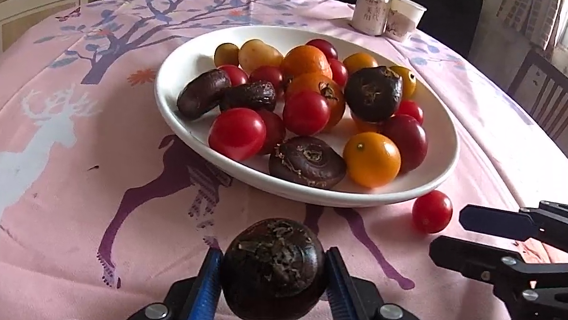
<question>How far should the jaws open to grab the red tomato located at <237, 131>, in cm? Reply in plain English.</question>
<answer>3.1 centimetres, roughly.</answer>
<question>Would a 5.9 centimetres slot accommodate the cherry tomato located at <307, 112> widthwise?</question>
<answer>Yes</answer>
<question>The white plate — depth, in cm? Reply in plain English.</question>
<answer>The camera is 24.8 centimetres from the white plate.</answer>
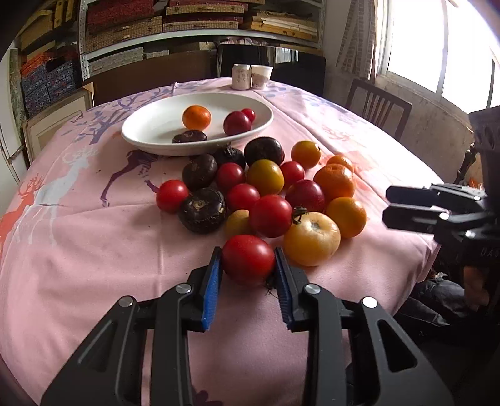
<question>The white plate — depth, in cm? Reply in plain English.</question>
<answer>The camera is 29.9 centimetres from the white plate.</answer>
